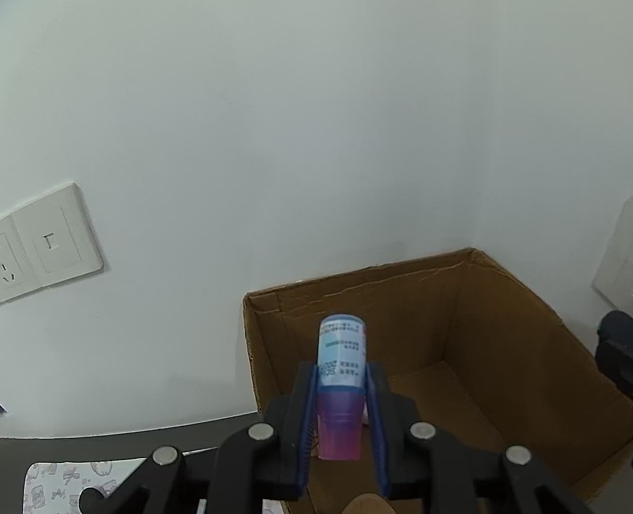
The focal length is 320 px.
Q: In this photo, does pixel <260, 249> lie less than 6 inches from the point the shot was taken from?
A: No
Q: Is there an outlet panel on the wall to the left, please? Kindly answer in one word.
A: Yes
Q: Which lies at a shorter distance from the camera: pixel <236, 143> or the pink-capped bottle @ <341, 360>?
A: pink-capped bottle @ <341, 360>
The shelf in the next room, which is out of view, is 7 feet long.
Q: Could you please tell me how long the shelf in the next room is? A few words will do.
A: 7 feet long
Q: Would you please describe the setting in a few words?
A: Indoors, in a room corner
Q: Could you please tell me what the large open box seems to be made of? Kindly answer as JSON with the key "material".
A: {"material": "cardboard"}
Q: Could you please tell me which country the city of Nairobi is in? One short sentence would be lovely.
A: Nairobi is in Kenya.
